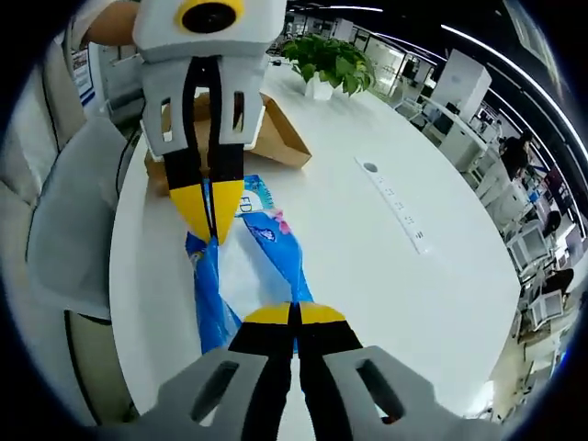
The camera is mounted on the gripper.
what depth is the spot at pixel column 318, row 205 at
Depth: 14.0 in.
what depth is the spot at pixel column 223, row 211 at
Depth: 4.6 in.
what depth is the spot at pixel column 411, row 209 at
Depth: 15.9 in.
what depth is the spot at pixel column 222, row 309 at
Depth: 4.0 in.
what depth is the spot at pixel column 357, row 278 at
Depth: 11.2 in.
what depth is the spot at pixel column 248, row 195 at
Depth: 11.5 in.
